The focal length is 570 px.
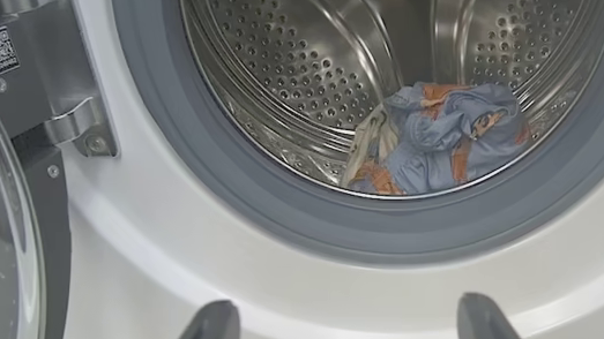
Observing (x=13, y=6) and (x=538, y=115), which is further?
(x=538, y=115)

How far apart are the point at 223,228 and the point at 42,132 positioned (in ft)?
0.421

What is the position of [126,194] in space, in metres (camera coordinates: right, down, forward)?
(-0.114, 0.017, 0.388)

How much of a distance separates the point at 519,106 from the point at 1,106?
0.342 m

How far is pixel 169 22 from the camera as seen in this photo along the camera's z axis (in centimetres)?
33.3

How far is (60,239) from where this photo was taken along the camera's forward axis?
0.331 meters

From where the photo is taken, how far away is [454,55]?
0.624 meters

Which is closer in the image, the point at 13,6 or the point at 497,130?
the point at 13,6

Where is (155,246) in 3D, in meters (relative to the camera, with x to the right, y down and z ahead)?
(-0.101, 0.054, 0.406)

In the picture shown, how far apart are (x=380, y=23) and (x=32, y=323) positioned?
0.519 meters

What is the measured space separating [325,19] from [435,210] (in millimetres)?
303

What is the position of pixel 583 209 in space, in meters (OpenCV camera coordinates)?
(0.188, 0.026, 0.358)

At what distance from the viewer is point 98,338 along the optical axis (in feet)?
1.441

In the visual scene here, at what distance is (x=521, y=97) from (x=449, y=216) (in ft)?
0.400

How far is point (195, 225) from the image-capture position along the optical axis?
1.298 ft

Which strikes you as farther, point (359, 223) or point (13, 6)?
point (359, 223)

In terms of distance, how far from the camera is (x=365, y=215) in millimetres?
410

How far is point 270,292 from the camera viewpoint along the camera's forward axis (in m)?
0.417

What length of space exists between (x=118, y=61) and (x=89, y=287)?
16.7 centimetres

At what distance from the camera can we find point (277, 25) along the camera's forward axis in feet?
2.030

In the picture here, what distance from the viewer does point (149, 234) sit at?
0.402 m
